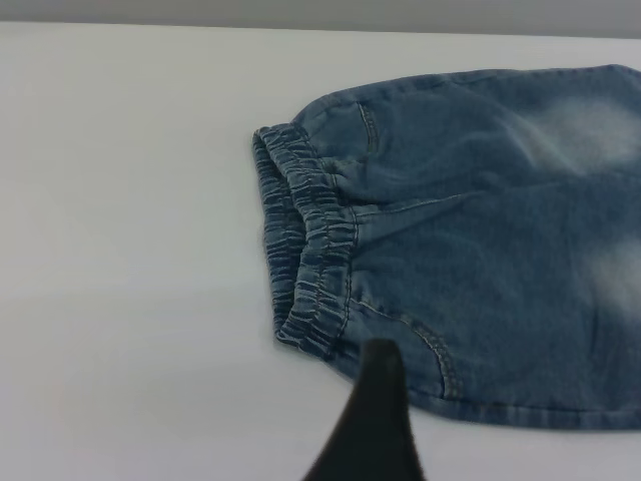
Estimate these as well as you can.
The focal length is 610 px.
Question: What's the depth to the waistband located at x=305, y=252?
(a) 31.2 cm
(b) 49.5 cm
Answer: b

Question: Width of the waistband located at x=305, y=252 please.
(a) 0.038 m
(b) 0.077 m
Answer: b

